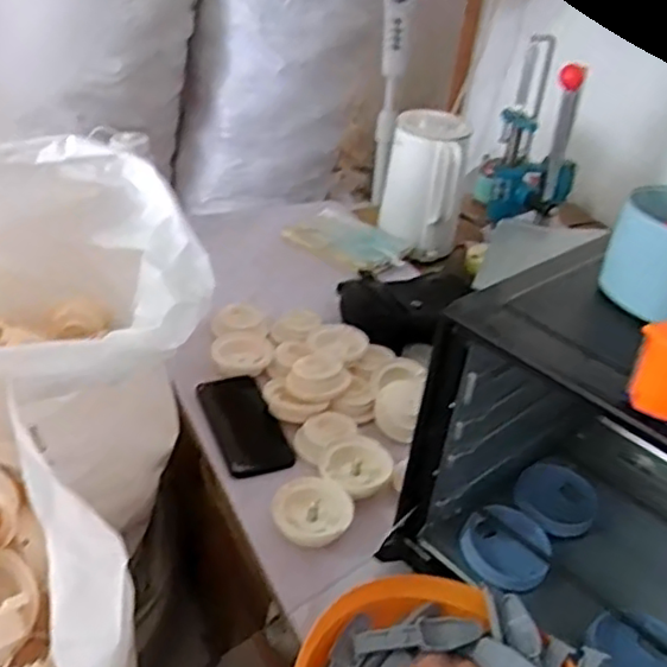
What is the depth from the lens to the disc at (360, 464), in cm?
78.1
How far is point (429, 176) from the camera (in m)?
1.207
